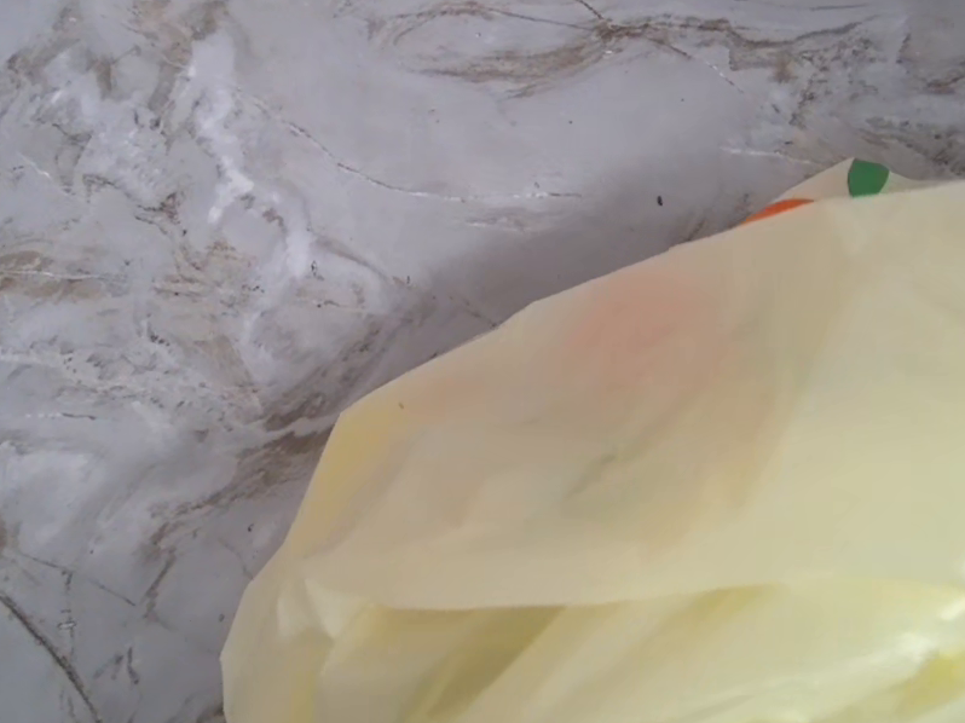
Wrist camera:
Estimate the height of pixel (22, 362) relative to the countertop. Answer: about 0.0 in
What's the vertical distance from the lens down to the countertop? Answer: about 10.0 in
